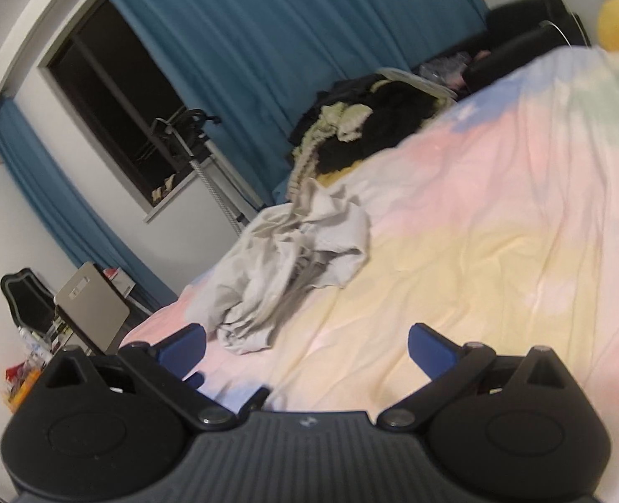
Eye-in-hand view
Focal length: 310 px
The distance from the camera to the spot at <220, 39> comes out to 1.23 m.
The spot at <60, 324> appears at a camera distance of 1.38 m.
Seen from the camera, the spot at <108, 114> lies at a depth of 1.54 m.
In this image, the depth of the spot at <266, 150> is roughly 1.52 m.
